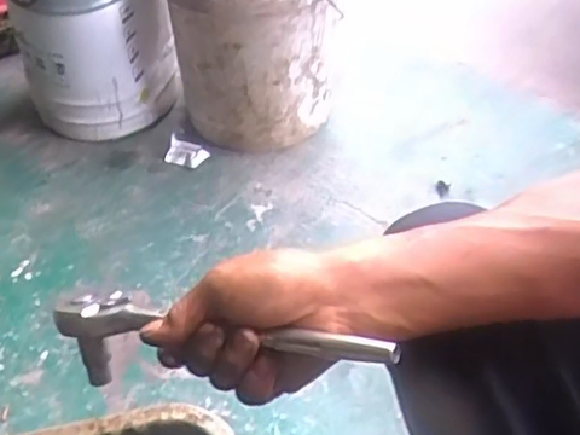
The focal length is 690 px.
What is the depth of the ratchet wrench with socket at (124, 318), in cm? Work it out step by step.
Endpoints: (85, 367), (399, 346)
True size ≈ 19.0 cm
Size in pixels = √((399 - 85)² + (367 - 346)²) = 315 px
Depth = focal length × true size / size in pixels = 690 × 19.0 / 315 = 41.6 cm
